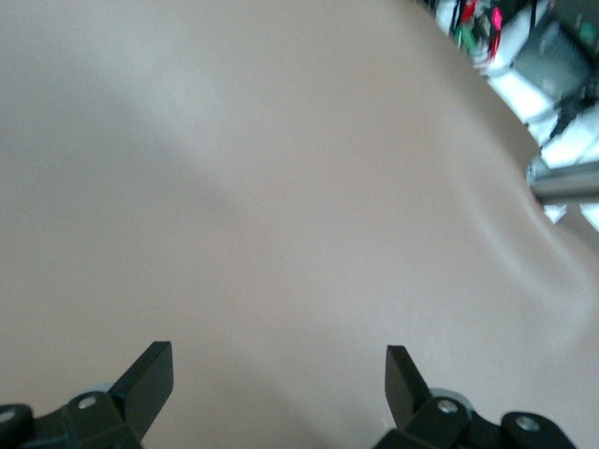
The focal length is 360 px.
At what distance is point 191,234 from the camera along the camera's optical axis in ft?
1.34

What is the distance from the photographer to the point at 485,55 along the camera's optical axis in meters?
0.44

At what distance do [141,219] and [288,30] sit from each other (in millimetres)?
273

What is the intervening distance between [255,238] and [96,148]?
20.2cm

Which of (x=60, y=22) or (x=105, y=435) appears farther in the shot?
(x=60, y=22)

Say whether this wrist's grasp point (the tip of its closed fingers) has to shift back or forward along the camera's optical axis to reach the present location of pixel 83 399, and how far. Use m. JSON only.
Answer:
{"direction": "back", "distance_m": 0.061}

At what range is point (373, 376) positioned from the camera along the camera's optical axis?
43.0 centimetres

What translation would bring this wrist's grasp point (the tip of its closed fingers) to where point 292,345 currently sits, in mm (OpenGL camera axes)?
(-1, -73, -256)

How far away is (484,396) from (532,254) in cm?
18.5

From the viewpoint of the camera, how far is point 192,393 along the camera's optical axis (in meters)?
0.41

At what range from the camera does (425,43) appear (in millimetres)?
430

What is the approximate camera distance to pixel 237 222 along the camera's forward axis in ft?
1.36

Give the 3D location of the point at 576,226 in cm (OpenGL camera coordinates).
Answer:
(34.4, 0.2, -45.2)

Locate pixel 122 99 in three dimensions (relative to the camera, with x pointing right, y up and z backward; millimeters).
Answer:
(-200, 143, -400)

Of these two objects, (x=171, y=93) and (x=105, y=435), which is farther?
(x=171, y=93)

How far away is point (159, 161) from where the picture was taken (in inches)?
15.93

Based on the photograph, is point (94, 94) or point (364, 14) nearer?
point (94, 94)

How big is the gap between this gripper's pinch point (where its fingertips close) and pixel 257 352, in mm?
268

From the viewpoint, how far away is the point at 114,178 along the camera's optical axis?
0.40 meters

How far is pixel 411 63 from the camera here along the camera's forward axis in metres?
0.43

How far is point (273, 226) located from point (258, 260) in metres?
0.04

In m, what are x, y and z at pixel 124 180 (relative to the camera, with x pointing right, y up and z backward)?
(-0.197, 0.054, -0.401)

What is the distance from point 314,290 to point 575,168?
31.3 centimetres

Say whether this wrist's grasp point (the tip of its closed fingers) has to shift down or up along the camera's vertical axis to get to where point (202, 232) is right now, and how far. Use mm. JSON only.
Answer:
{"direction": "up", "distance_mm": 58}

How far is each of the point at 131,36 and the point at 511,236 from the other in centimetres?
50.3
